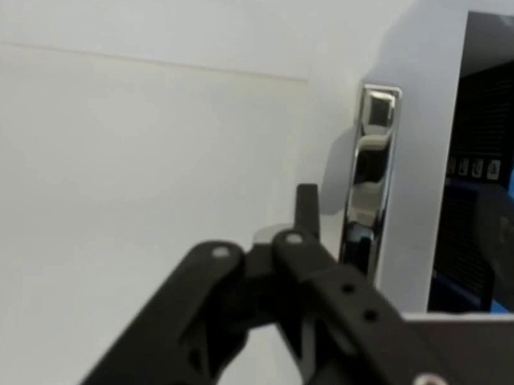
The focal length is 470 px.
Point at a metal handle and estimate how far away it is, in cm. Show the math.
Pixel: (375, 129)
Edges: (350, 179), (389, 184)
Span in pixels = sqrt((389 - 350)^2 + (184 - 179)^2) = 39 px
True span ≈ 1.3 cm
Depth = focal length * true span / span in pixels = 470 * 1.3 / 39 = 15.7 cm
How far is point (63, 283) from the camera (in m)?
0.196
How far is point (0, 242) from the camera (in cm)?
19.9
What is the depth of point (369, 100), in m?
0.150
